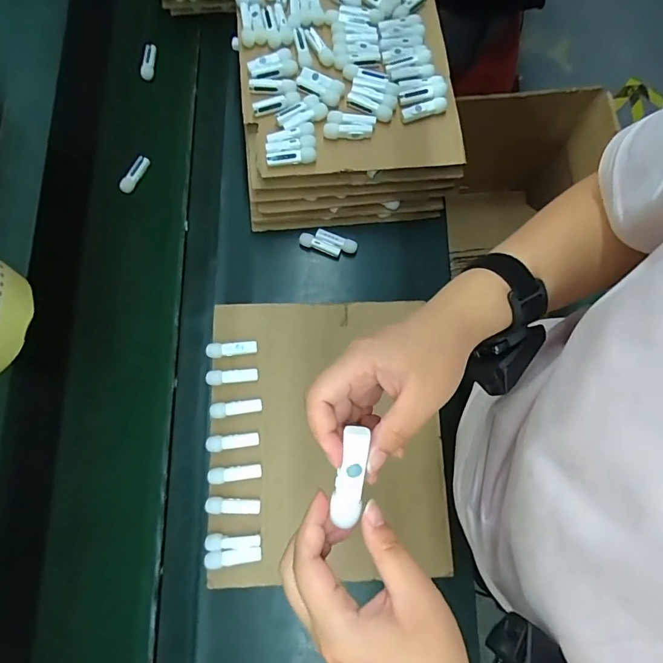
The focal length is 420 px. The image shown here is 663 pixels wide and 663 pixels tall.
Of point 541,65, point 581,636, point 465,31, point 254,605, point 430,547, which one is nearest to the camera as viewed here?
point 581,636

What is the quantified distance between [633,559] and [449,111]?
1.852 ft

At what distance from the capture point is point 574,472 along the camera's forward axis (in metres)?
0.234

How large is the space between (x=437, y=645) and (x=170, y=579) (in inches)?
17.87

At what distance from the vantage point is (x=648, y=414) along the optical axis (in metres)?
0.201

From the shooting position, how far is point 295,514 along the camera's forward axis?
0.516 meters

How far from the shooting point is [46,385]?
2.265 feet

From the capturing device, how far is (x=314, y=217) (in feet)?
2.087

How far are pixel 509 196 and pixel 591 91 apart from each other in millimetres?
361

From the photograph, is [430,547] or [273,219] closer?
[430,547]

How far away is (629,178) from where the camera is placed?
269 millimetres

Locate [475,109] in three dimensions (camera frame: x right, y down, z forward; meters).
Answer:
(0.284, -0.436, 0.827)

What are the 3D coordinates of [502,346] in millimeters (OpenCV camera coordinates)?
(130, 12, 318)

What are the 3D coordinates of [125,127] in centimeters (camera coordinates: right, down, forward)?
(-33.3, -33.0, 67.9)

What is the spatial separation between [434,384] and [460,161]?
16.76 inches

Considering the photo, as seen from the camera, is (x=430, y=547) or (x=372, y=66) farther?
(x=372, y=66)

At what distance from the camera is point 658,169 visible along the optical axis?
0.245 metres

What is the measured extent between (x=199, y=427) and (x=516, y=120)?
2.720 ft

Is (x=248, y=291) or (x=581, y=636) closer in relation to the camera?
(x=581, y=636)

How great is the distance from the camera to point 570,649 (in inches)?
8.54

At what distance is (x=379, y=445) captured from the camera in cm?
25.3

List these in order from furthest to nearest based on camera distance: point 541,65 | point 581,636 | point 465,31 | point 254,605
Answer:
point 541,65 > point 465,31 > point 254,605 > point 581,636

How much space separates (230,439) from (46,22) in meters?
0.790
